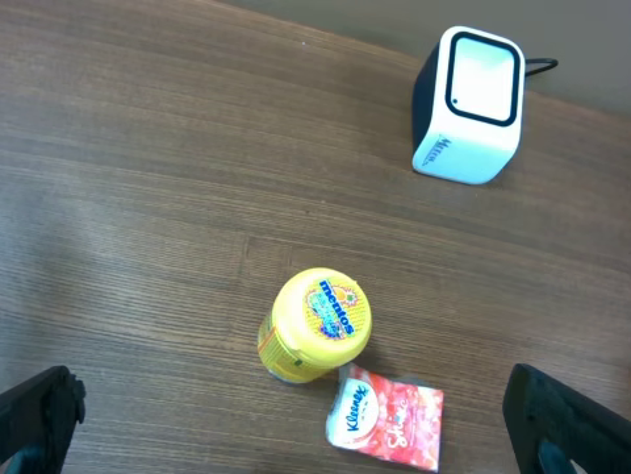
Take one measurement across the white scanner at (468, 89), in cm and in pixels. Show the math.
Physical size ≈ 14.1 cm
Endpoints: (462, 181), (472, 29)
Size in the image = √((472 − 462)² + (181 − 29)²) = 152 px
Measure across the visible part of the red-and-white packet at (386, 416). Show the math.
Physical size ≈ 7.4 cm
Endpoints: (334, 402), (440, 432)
Size in the image = √((440 − 334)² + (432 − 402)²) = 110 px
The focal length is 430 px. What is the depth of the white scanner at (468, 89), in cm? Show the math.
Distance = focal length × physical size ÷ size in the image = 430 × 14.1 ÷ 152 = 39.9 cm
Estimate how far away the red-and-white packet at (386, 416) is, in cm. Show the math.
Distance = focal length × physical size ÷ size in the image = 430 × 7.4 ÷ 110 = 28.9 cm
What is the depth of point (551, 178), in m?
0.463
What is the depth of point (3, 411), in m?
0.072
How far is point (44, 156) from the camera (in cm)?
34.6
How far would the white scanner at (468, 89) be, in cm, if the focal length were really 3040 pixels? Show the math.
Distance = focal length × physical size ÷ size in the image = 3040 × 14.1 ÷ 152 = 282.0 cm
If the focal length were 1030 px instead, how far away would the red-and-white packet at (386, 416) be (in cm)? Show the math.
Distance = focal length × physical size ÷ size in the image = 1030 × 7.4 ÷ 110 = 69.3 cm
